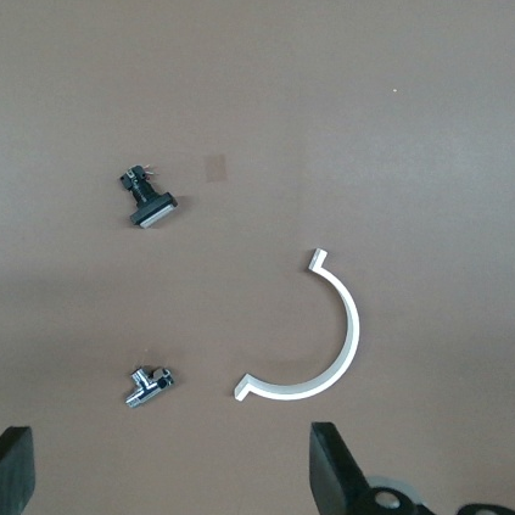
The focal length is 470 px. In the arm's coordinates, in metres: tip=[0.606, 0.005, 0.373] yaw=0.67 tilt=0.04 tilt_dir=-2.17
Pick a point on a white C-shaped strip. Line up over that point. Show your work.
White C-shaped strip: at (309, 388)
Spot straight below the gripper: (207, 278)
Offset right in the image ~ 0.116 m
Offset up in the image ~ -0.126 m
Image right, in the arm's axes = (cos(yaw), sin(yaw)) = (cos(0.67), sin(0.67)) = (0.784, 0.621)
Image up, in the arm's axes = (-sin(yaw), cos(yaw)) = (-0.621, 0.784)
Move = offset right * image right + offset up * image up = 0.116 * (0.784, 0.621) + (-0.126) * (-0.621, 0.784) = (0.169, -0.027) m
Goal = tip + move = (0.606, 0.005) + (0.169, -0.027) = (0.775, -0.022) m
Length of the move = sqrt(0.169**2 + (-0.027)**2) = 0.171 m
Lined up before the move (within 0.02 m)? 0.171 >= 0.02, so no
